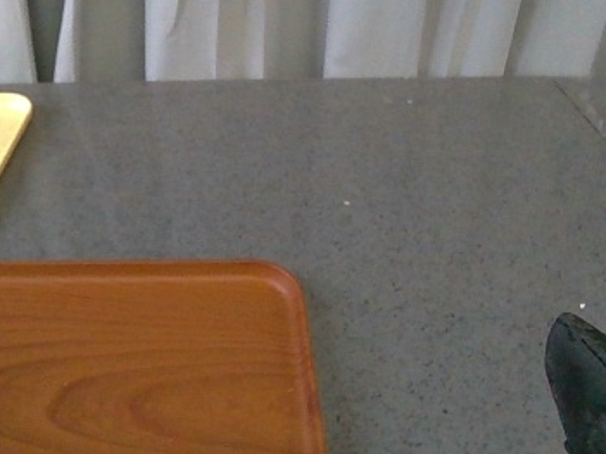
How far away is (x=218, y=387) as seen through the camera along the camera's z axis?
1.279ft

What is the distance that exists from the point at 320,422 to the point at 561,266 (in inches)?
8.83

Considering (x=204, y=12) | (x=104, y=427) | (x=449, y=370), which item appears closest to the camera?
(x=104, y=427)

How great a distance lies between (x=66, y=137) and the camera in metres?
0.60

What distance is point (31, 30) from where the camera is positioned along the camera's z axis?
654 mm

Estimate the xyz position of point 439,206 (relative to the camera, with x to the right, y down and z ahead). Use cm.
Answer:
(10.3, -1.7, 54.8)

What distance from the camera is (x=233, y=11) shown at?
2.125ft

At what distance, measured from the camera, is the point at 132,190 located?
539 mm

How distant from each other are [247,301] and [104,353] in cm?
9.7

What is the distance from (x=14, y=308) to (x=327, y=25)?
0.42 m

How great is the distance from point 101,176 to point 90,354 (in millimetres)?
196

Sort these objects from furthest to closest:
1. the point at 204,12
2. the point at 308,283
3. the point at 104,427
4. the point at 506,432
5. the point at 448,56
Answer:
the point at 448,56 > the point at 204,12 > the point at 308,283 > the point at 506,432 > the point at 104,427

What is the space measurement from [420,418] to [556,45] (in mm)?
465

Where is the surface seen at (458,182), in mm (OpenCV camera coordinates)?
(123, -37, 576)

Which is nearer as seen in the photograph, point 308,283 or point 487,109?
point 308,283

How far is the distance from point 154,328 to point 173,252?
0.254 ft

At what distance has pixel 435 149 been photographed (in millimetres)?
617

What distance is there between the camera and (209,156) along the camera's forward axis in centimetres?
58.6

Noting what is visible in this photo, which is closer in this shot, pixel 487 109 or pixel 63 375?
pixel 63 375

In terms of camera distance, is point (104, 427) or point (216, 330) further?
point (216, 330)

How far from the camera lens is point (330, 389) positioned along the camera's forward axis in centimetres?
40.0

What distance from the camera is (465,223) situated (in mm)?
532

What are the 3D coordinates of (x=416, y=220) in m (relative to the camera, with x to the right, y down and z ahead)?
(0.083, -0.006, 0.532)
